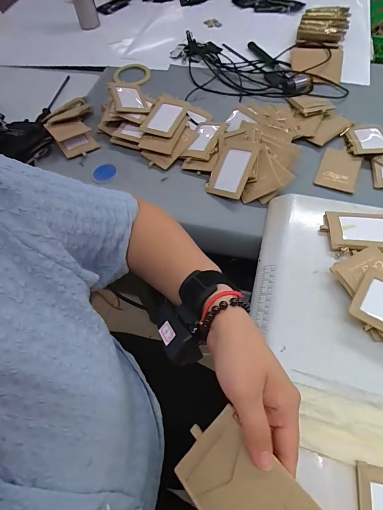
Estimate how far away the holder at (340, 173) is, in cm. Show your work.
Endpoints: (343, 149), (332, 189)
Actual size ~ 8.2 cm
Size in pixels = sqrt((343 - 332)**2 + (189 - 149)**2) = 41 px
Focal length ~ 300 px
Distance = focal length * actual size / size in pixels = 300 * 8.2 / 41 = 60.0 cm
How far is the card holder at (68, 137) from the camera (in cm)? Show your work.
Endpoints: (45, 125), (99, 148)
Actual size ~ 12.7 cm
Size in pixels = sqrt((99 - 45)**2 + (148 - 125)**2) = 59 px
Distance = focal length * actual size / size in pixels = 300 * 12.7 / 59 = 64.6 cm
